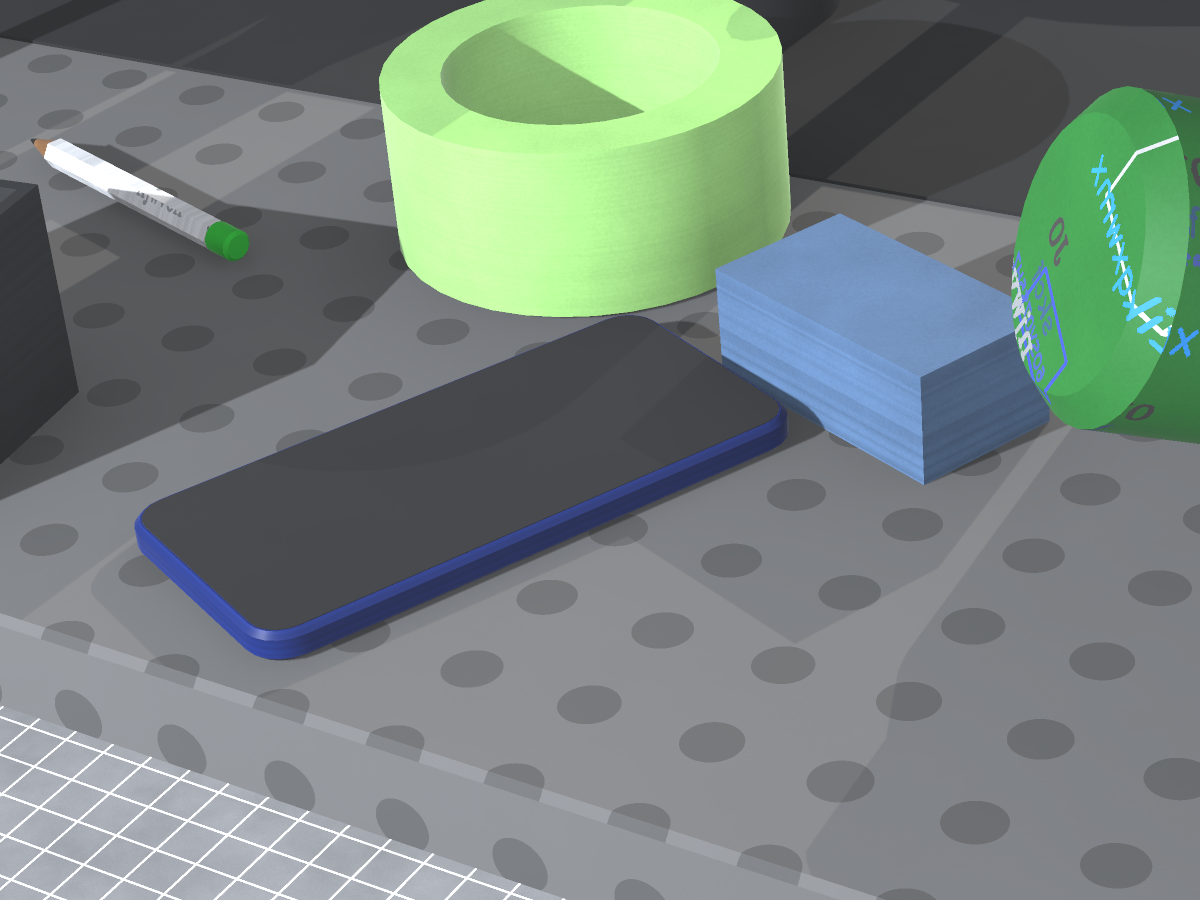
distance from camera to the block at [879, 346] (inches)? 29.3 in
If you measured from the camera, how much farther would the pencil at [145, 198] be than the phone at [455, 484] (inches)? 5.8 in
The point at [624, 0] and the point at [636, 486]: which of them is farther from the lens? The point at [624, 0]
